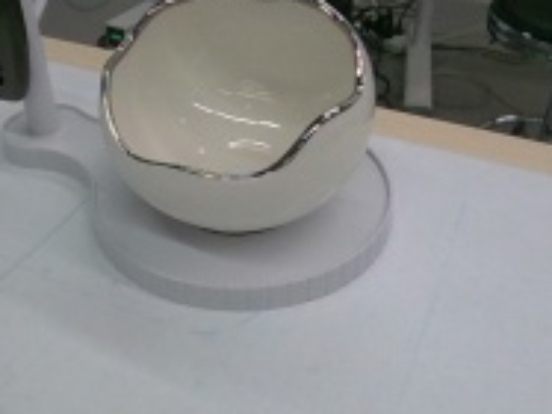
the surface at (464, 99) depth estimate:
181.9 cm
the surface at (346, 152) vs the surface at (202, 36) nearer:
the surface at (346, 152)
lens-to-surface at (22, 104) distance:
45.6 cm
